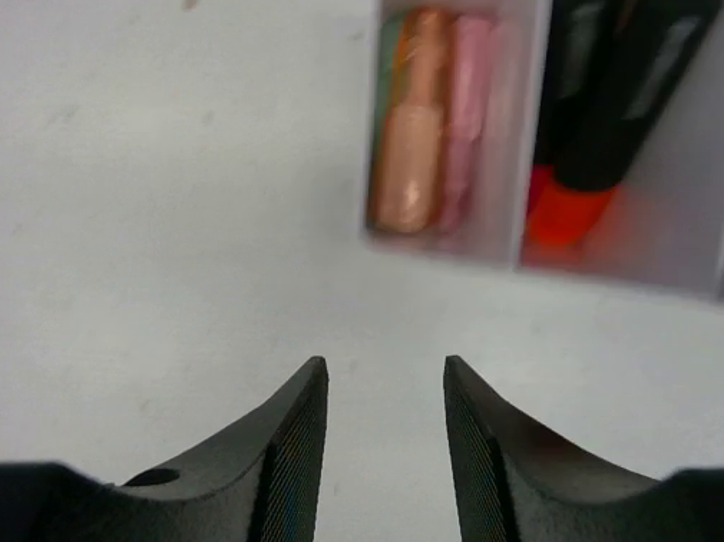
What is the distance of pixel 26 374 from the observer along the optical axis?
0.901 ft

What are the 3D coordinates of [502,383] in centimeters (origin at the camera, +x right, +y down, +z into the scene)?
(6.9, 5.5, 27.1)

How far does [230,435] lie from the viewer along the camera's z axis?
0.094m

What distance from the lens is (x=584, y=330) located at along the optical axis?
26.5 cm

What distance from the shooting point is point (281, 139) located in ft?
0.829

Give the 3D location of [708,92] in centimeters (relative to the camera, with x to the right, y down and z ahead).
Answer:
(10.4, -5.3, 16.3)

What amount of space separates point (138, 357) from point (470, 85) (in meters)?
0.194

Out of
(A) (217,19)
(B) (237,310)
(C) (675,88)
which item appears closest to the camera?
(C) (675,88)

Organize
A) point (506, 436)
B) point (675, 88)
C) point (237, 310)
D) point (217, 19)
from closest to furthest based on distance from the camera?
point (506, 436), point (675, 88), point (217, 19), point (237, 310)

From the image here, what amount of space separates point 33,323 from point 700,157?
0.283 m

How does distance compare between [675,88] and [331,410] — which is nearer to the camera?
[675,88]

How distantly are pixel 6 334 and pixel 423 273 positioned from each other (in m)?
0.198

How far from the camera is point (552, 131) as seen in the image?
202 mm

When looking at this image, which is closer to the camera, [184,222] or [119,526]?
[119,526]

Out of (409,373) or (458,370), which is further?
(409,373)

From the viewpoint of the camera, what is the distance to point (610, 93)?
183 millimetres

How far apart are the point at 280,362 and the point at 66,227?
0.375ft

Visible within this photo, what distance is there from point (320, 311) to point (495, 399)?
162mm

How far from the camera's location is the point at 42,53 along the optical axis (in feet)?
0.815

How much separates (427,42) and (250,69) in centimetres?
8.8

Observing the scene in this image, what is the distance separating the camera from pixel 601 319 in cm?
26.4

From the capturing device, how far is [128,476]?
0.929 feet

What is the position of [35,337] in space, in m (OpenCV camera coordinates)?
(-0.154, 0.032, 0.271)
